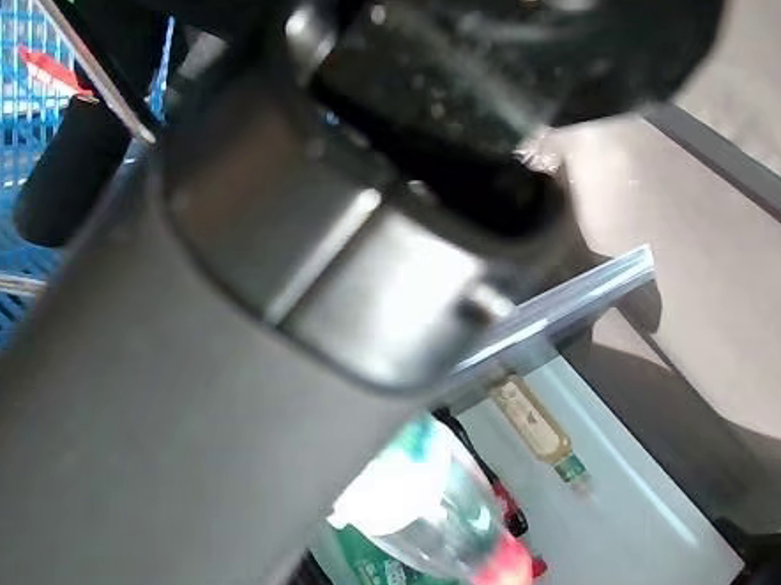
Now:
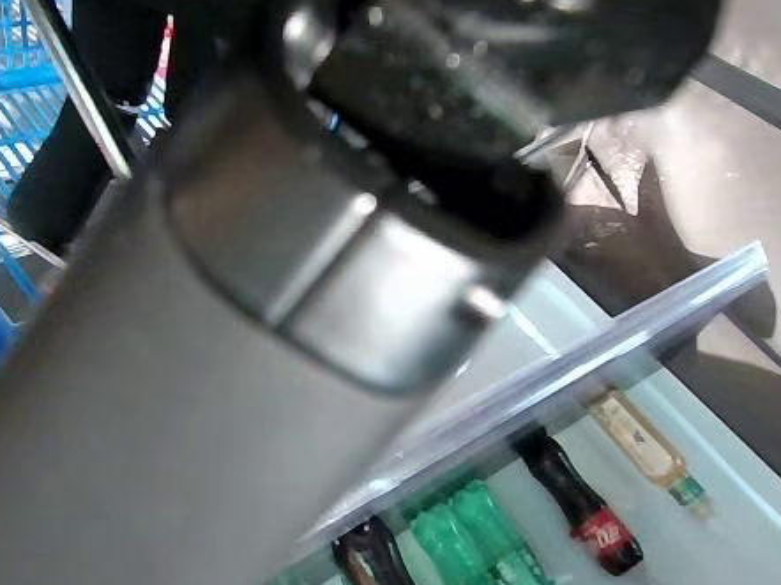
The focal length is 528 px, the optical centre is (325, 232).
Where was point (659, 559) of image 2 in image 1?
[542, 530]
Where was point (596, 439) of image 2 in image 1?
[494, 419]
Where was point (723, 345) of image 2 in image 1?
[614, 337]
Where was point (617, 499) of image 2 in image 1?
[508, 474]
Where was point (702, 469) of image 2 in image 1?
[587, 449]
